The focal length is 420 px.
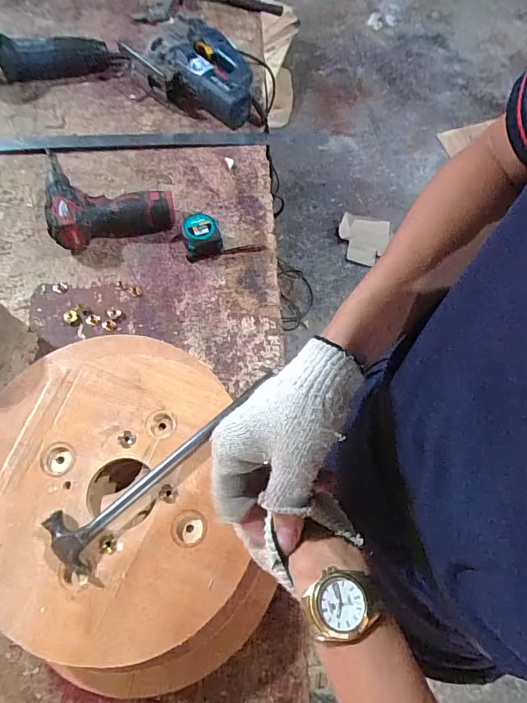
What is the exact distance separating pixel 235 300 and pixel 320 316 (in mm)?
832

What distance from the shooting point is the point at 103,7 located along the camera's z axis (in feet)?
3.05

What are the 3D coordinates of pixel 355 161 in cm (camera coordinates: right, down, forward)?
(37.8, -78.5, 172.2)

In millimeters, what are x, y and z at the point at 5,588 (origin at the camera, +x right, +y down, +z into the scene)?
(-262, 240, 425)

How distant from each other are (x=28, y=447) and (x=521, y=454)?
48.7cm

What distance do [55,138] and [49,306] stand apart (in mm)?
350

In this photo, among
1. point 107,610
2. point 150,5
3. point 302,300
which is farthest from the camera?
point 302,300

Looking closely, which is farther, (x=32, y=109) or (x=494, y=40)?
(x=494, y=40)

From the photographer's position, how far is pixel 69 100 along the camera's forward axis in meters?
0.81

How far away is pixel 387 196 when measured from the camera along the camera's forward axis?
1.65 m

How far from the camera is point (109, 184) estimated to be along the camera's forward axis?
2.422 ft

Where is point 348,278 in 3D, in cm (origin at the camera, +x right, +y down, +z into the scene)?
(30.7, -26.7, 151.7)

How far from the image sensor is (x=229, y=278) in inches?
26.38

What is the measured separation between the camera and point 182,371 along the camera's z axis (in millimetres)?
528

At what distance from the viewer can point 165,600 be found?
43.1 centimetres

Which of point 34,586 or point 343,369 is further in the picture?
point 34,586

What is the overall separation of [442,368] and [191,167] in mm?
643

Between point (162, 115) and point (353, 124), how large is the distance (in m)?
1.24

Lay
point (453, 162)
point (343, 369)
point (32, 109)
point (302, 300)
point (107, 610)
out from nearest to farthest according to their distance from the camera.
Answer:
point (343, 369) → point (453, 162) → point (107, 610) → point (32, 109) → point (302, 300)

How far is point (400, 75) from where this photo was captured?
5.968ft

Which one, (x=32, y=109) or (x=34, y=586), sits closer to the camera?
(x=34, y=586)

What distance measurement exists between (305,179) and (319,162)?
0.10 m

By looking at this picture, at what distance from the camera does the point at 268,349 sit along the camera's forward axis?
0.63 m
